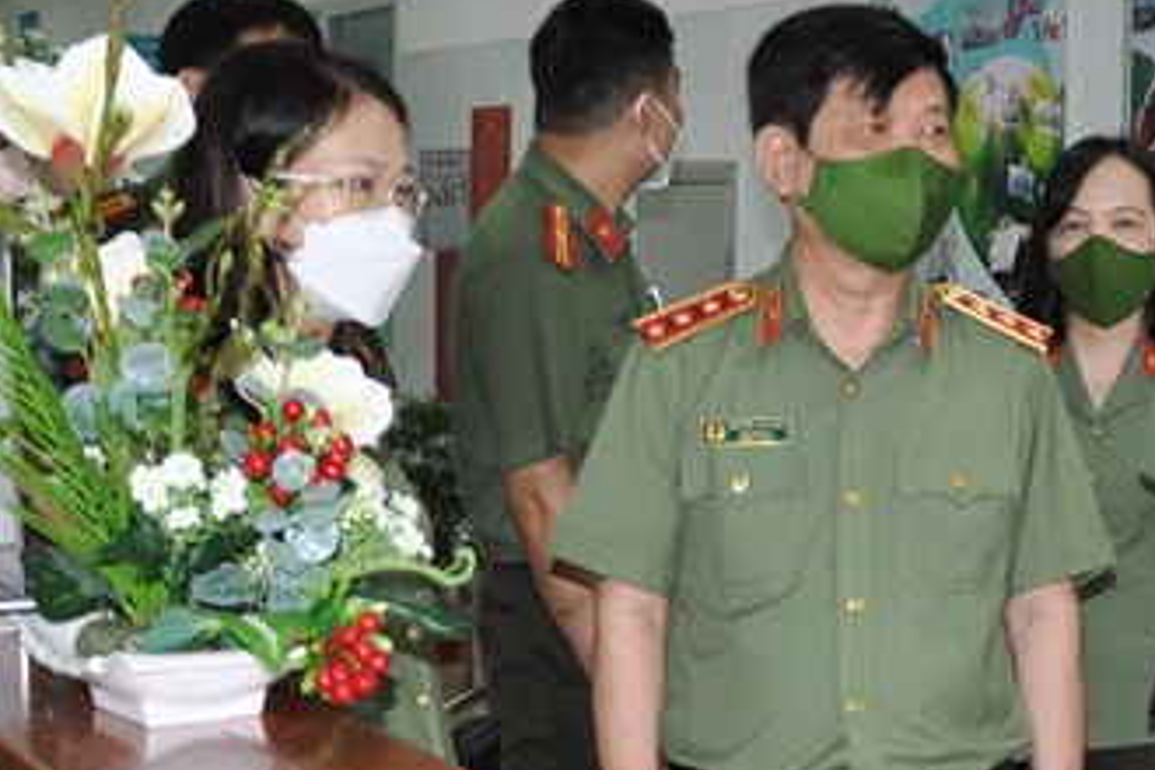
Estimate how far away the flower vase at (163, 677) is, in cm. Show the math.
Edges: (22, 643), (268, 696)
True span ≈ 20.3 cm
Span in the image = √((268 − 22)² + (696 − 643)²) = 252 px
Focal length ≈ 2280 px
Depth = focal length × true span / span in the image = 2280 × 20.3 / 252 = 183.7 cm
